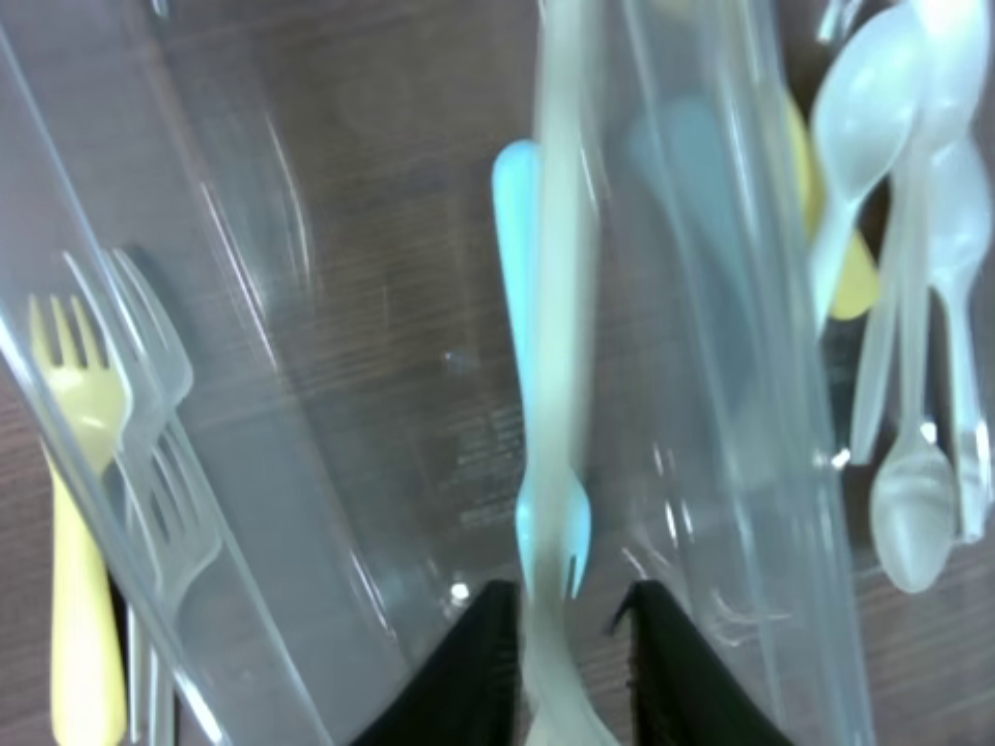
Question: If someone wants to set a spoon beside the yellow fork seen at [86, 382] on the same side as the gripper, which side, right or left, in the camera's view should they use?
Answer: right

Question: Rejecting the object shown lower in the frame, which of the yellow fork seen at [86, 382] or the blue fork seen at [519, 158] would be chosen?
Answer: the blue fork

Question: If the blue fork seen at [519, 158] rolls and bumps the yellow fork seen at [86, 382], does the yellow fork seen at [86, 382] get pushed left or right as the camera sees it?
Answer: left

